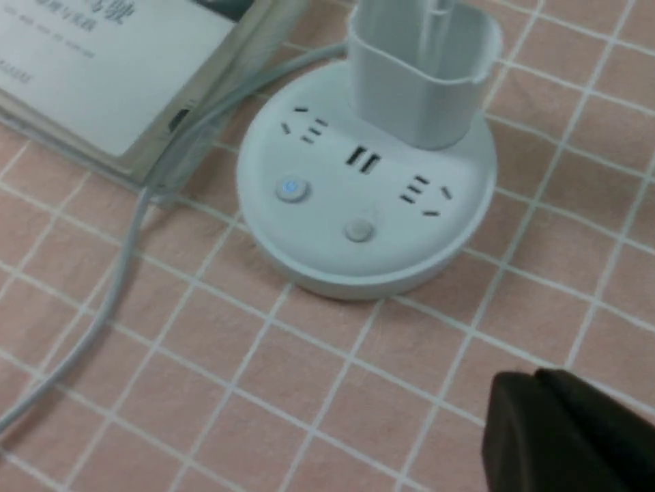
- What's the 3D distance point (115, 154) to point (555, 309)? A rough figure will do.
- Just about 24 centimeters.
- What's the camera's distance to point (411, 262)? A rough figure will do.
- The camera is 30 centimeters from point (411, 262).
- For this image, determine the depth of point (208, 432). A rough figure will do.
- That's 30 centimeters.
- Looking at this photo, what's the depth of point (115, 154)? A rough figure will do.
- About 32 centimeters.
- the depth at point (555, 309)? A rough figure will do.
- Estimated at 32 centimeters.
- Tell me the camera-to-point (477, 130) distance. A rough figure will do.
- Looks like 33 centimeters.
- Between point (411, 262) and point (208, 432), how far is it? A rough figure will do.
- Around 13 centimeters, point to point.
